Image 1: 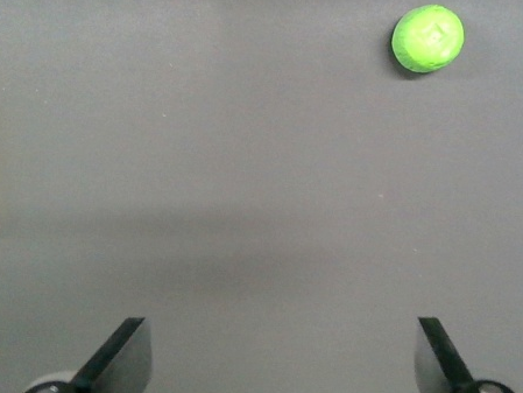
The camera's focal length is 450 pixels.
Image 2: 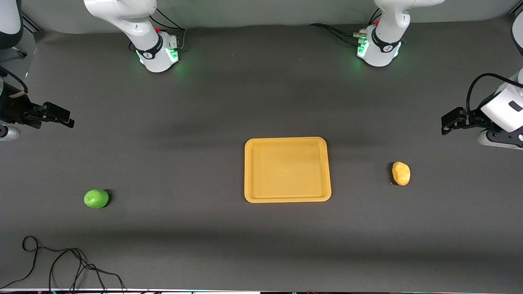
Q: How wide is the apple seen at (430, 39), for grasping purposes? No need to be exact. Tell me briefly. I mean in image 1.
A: It measures about 0.08m.
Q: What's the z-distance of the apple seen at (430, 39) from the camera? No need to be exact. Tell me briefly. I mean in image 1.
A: Estimated at 0.47m.
